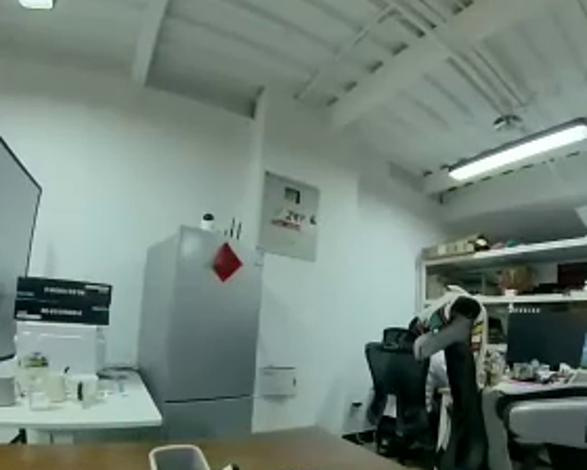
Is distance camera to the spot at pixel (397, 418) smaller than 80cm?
No.
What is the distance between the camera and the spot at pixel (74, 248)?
1.741m, roughly.
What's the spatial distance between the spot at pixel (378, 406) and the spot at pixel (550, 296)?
Somewhere around 1.700m.
